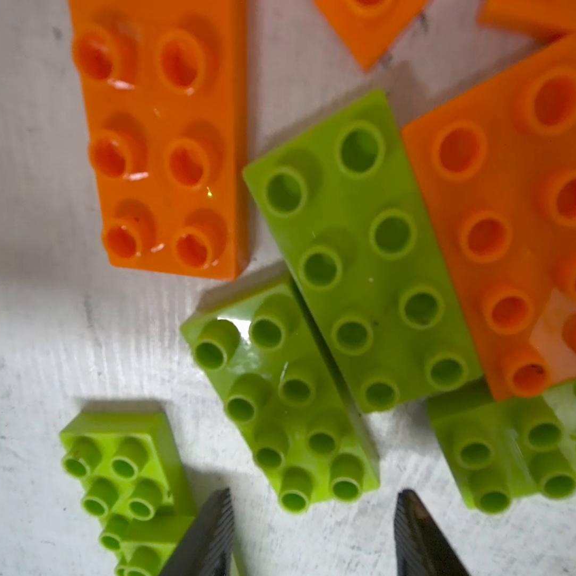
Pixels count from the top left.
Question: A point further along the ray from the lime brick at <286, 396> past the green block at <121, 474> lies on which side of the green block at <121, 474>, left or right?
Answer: Left

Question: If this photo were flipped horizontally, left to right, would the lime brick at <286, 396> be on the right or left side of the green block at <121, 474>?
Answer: Left

